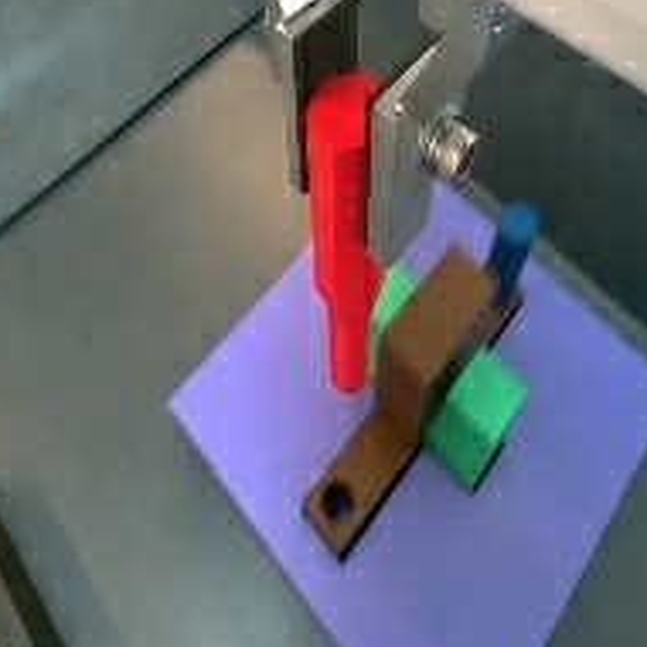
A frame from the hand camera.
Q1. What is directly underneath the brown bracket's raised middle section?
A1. A green block

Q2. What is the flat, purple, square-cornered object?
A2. A board or base plate

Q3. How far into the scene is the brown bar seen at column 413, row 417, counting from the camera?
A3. 285 millimetres

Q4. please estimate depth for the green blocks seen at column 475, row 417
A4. 273 millimetres

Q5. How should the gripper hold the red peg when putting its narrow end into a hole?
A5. Upright, lined up with the hole

